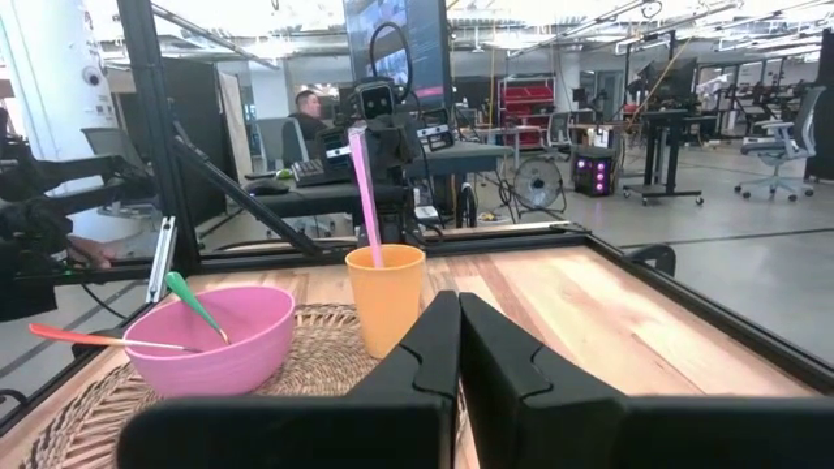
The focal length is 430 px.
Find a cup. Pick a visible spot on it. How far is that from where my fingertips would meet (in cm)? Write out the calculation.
Where the fingertips would meet: at (457, 309), depth ≈ 10.9 cm
Cup: at (388, 285), depth ≈ 41.1 cm
Ahead = object depth − fingertip depth = 41.1 − 10.9 = 30.2 cm
Right of the fingertips ≈ -3.7 cm
Down from the fingertips ≈ 2.8 cm
Straight-line distance = √(ahead² + right² + down²) = √(30.2² + (-3.7)² + 2.8²) = 30.6 cm
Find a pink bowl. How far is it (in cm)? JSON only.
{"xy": [222, 371], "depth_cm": 33.9}
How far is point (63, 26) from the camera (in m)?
2.827
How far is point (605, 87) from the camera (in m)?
5.382
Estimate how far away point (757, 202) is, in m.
4.601
